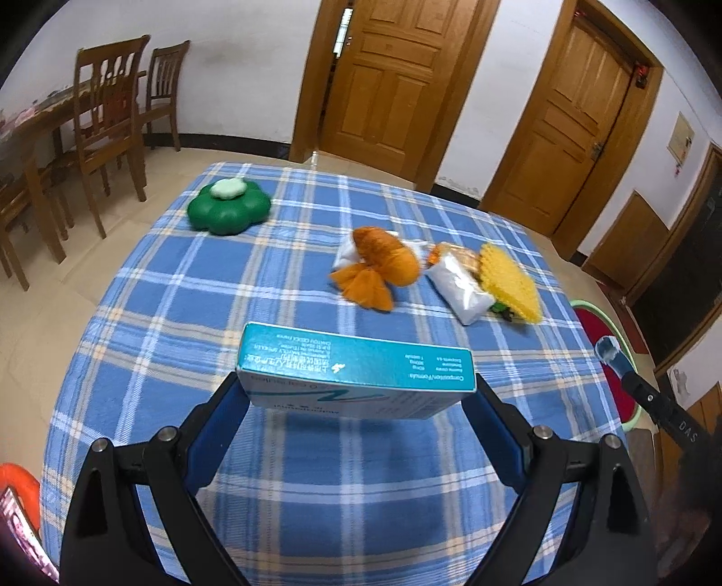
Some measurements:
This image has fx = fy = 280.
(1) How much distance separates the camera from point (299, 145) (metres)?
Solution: 1.65 m
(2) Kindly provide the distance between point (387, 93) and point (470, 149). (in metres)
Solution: 0.69 m
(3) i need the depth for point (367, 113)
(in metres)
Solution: 1.66 m
